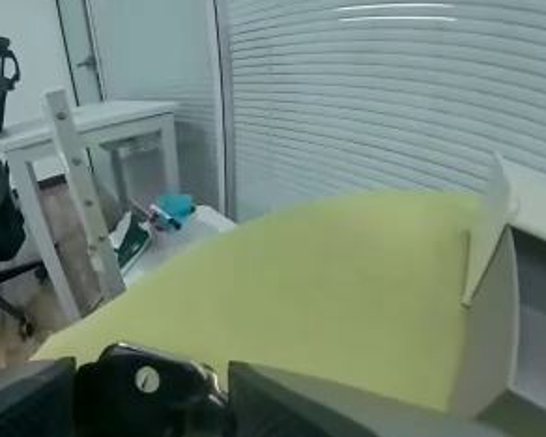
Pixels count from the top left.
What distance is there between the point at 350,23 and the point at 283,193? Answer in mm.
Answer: Around 465mm
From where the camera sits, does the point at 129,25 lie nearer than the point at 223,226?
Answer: No
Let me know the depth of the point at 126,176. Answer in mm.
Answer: Around 1649mm
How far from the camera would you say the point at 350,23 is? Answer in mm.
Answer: Around 554mm
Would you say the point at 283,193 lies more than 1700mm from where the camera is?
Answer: No
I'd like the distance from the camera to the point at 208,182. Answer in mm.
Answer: Around 1043mm
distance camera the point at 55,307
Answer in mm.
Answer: Around 967mm
